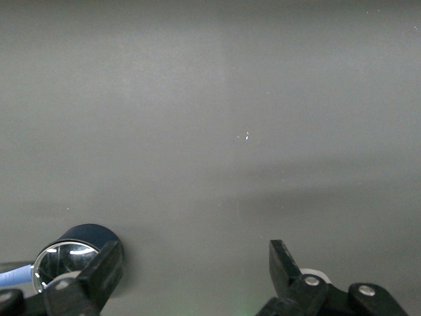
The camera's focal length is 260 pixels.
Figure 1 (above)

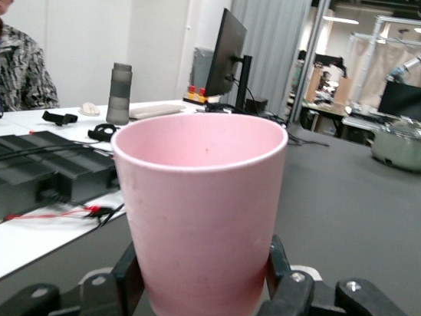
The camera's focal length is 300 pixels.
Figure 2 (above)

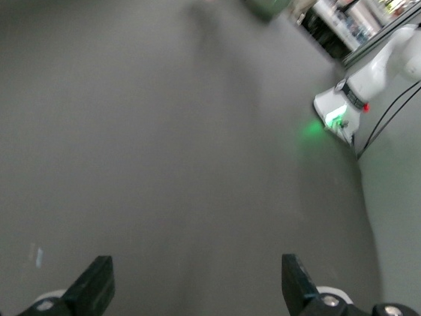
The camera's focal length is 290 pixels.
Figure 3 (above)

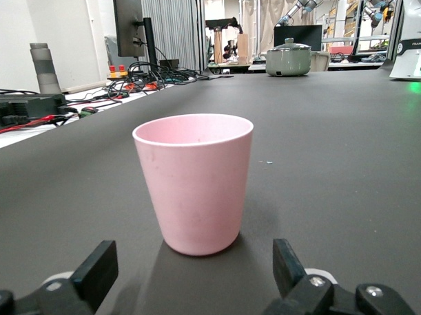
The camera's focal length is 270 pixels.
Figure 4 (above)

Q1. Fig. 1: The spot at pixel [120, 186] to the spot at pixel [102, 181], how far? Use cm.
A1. Roughly 4.1 cm.

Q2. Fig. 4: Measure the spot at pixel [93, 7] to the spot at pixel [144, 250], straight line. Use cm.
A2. Roughly 278.0 cm.

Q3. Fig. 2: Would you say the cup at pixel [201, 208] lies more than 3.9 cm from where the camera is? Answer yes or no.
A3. Yes.

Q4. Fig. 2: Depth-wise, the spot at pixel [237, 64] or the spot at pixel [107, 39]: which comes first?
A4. The spot at pixel [237, 64].

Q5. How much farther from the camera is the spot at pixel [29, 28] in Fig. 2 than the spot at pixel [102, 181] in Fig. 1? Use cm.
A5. 139.5 cm.

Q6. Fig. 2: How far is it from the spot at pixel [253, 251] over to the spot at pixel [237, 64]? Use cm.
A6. Roughly 136.3 cm.

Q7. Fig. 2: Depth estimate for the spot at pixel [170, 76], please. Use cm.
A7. Roughly 260.3 cm.

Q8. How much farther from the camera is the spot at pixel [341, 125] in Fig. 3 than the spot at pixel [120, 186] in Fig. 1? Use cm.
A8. 47.1 cm.

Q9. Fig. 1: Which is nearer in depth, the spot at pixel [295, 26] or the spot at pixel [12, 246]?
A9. The spot at pixel [295, 26].

